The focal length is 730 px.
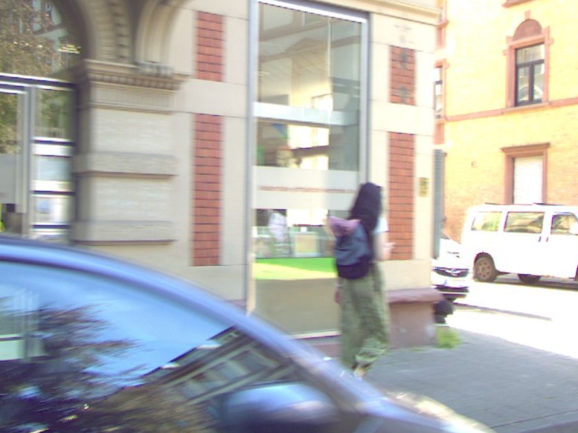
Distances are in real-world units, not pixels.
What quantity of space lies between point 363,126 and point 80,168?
3397 millimetres

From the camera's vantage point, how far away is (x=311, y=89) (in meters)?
12.6

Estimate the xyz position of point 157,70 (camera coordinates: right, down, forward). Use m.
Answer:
(-1.12, -1.20, 6.13)

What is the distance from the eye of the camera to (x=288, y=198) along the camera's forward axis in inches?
303

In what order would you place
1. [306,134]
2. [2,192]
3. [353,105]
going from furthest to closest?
1. [306,134]
2. [353,105]
3. [2,192]

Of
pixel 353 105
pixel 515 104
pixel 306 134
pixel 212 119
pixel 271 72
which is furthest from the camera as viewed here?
pixel 515 104

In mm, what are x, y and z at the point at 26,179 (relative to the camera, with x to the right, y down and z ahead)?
(-2190, -299, 5858)

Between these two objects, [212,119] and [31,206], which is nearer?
[31,206]

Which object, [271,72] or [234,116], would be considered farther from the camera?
[271,72]

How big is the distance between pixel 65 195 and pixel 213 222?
144 cm

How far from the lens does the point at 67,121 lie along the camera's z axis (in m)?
6.03

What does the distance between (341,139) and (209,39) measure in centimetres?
207

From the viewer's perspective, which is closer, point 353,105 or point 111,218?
point 111,218

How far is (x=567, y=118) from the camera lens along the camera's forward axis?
23123 mm

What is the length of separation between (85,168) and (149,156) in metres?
0.63

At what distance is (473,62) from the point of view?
2590 cm

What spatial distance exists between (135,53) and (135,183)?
1078 millimetres

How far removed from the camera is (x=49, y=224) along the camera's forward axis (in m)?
6.06

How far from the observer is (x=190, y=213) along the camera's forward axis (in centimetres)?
667

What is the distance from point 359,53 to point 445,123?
19362mm

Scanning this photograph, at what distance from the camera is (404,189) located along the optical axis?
8.56m

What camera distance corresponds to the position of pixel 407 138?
852 centimetres

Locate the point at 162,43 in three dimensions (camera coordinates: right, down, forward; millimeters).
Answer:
(-1119, -1474, 6375)
